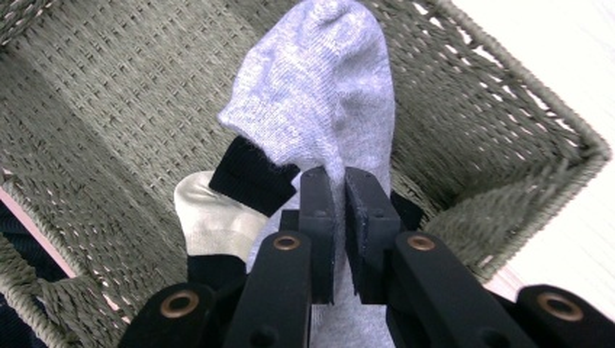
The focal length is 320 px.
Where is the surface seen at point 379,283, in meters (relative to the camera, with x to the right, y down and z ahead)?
(0.019, 0.028, 0.081)

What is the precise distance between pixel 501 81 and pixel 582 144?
0.049 metres

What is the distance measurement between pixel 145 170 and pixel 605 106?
398 mm

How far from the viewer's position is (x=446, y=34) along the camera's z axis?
170mm

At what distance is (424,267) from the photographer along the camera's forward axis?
64 mm

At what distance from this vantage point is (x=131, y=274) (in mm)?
235

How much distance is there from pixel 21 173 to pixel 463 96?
12.00 inches

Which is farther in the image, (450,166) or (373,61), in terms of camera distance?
(450,166)

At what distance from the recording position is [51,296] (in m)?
0.164

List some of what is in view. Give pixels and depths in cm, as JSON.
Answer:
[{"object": "pale grey sock", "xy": [327, 93], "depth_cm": 9.5}]

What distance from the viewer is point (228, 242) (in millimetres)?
238

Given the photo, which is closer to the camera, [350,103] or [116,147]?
[350,103]

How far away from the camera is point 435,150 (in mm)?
263

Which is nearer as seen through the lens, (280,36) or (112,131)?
(280,36)

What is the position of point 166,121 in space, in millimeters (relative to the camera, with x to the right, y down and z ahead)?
(-122, -46, 272)

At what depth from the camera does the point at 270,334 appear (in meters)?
0.049

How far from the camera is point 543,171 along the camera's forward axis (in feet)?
0.562

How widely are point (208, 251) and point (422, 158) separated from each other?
185mm
